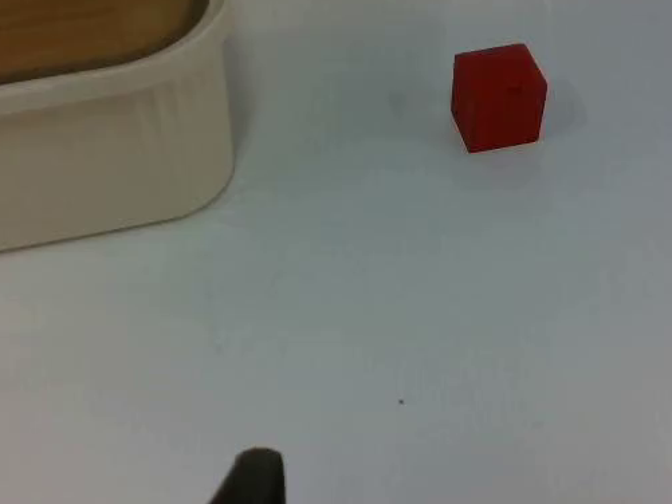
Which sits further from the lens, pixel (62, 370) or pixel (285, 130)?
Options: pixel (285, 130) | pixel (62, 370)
pixel (285, 130)

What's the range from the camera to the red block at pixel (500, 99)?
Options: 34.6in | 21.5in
21.5in

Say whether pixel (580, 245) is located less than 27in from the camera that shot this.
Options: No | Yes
Yes

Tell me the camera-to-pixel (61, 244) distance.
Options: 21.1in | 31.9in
21.1in

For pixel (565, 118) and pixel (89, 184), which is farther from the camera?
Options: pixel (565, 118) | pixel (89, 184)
pixel (565, 118)

